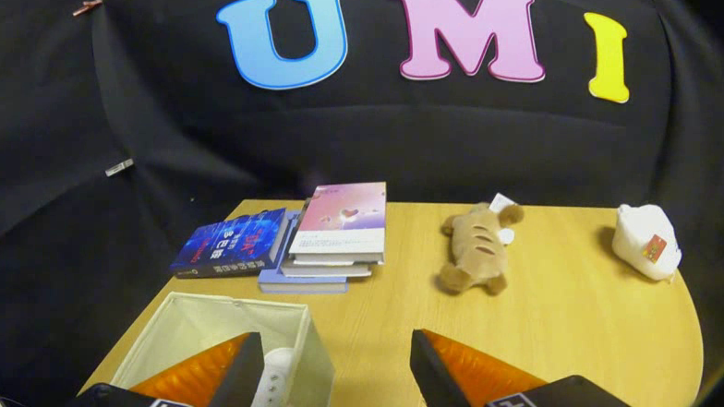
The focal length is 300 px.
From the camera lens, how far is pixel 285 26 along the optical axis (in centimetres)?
58.3

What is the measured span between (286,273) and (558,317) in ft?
1.54

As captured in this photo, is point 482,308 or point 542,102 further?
point 542,102

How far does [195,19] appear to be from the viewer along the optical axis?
1.897 feet

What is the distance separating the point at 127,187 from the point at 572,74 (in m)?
1.33

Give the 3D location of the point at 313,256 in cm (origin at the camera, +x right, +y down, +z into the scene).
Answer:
(-7.7, 9.7, 47.5)

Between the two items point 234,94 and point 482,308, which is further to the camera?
point 234,94

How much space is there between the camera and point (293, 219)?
617mm

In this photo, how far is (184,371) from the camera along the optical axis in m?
0.09

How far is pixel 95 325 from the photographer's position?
578 millimetres

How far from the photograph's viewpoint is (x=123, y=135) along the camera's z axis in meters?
0.75

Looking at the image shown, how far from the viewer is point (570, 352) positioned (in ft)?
1.03

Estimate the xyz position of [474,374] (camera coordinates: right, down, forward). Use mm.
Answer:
(45, 75, 94)

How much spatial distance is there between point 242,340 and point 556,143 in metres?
0.79

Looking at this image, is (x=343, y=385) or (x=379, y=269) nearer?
(x=343, y=385)

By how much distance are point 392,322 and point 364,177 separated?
1.494ft

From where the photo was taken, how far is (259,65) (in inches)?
25.53

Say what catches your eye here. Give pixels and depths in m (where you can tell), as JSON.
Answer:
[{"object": "brown plush toy", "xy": [476, 250], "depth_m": 0.478}, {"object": "wooden table", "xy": [571, 337], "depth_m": 0.338}, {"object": "dark blue book", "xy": [229, 245], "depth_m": 0.562}, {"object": "white plush toy", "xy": [646, 242]}, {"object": "white shoe", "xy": [272, 402]}]
